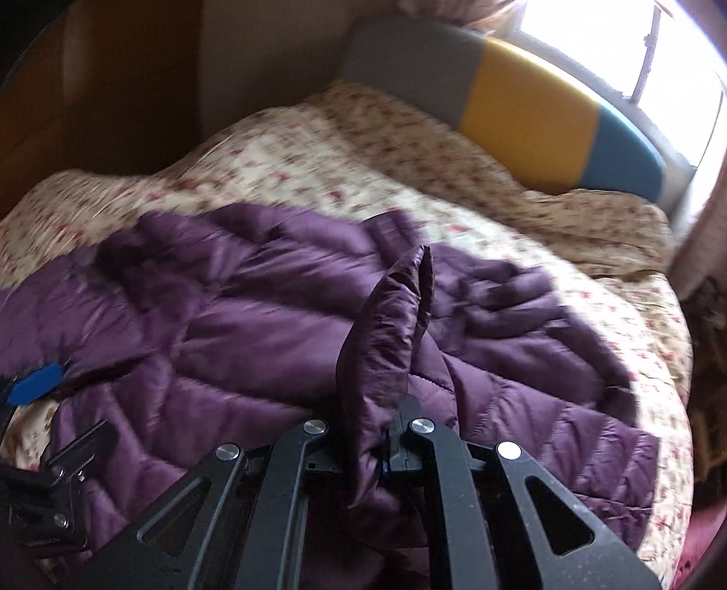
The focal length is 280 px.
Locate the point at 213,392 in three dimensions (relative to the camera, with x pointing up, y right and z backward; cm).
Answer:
(-5.4, -8.3, -13.3)

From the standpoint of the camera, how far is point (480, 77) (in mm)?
514

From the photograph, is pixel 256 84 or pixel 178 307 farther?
pixel 256 84

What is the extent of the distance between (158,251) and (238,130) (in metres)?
0.408

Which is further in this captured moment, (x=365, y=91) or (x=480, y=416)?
(x=365, y=91)

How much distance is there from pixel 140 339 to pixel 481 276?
0.851 ft

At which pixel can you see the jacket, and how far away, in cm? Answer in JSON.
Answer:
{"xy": [385, 345], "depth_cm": 9.6}

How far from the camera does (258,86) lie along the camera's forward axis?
94.3 cm

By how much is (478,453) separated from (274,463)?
6.0 cm

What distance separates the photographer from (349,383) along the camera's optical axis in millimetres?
94

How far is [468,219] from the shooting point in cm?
41.9

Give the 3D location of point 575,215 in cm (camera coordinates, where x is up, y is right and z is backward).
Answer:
(22.8, 59.3, -59.4)

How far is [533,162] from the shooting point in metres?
0.585

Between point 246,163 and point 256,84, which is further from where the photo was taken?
point 256,84

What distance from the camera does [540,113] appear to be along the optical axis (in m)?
0.513

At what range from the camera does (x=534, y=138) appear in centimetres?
55.3

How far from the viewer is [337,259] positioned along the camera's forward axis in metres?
0.201

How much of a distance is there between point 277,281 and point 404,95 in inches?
27.02
